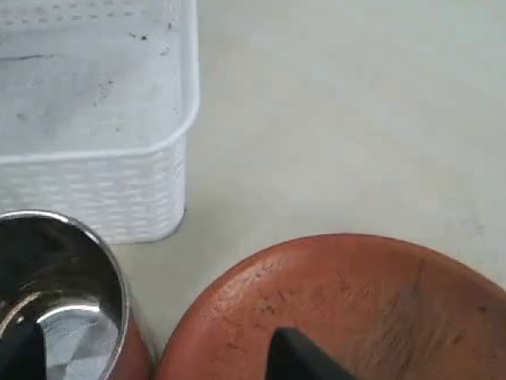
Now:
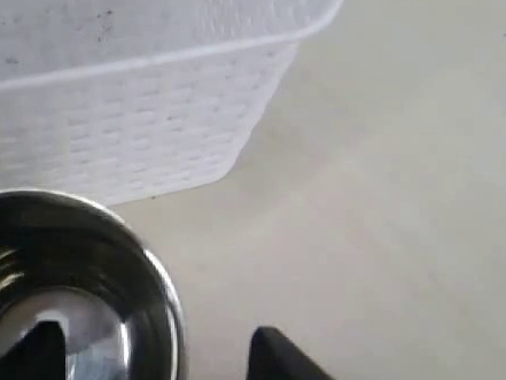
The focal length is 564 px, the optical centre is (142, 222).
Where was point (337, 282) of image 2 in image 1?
[282, 137]
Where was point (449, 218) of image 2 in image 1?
[365, 76]
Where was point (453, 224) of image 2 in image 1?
[369, 79]
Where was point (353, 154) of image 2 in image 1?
[286, 45]
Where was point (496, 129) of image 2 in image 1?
[398, 4]
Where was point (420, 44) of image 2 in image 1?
out of view
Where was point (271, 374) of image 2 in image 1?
on the gripper
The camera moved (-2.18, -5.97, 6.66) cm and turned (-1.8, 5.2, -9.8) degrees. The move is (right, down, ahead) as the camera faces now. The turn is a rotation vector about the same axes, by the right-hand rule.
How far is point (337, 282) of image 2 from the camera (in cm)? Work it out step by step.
Match in image 1: (282, 137)
Lens distortion: small
Without the rotation = (282, 137) rotated by (1.8, -5.2, 9.8) degrees = (243, 141)
Shift in y = 141 − 282 = -141 px
Pixels from centre = 141 − 222 = -81 px
Depth = (focal length × move down − pixels from centre × move ahead) ÷ shift = (564 × (-5.97) − (-81) × 6.66) ÷ (-141) = (-3367.08 − (-539.46)) ÷ (-141) = -2827.62 ÷ (-141) = 20.1 cm
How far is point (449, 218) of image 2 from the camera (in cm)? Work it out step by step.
Match in image 1: (365, 76)
Lens distortion: small
Without the rotation = (365, 76) rotated by (1.8, -5.2, 9.8) degrees = (332, 97)
Shift in y = 97 − 218 = -121 px
Pixels from centre = 97 − 222 = -125 px
Depth = (focal length × move down − pixels from centre × move ahead) ÷ shift = (564 × (-5.97) − (-125) × 6.66) ÷ (-121) = (-3367.08 − (-832.5)) ÷ (-121) = -2534.58 ÷ (-121) = 20.9 cm
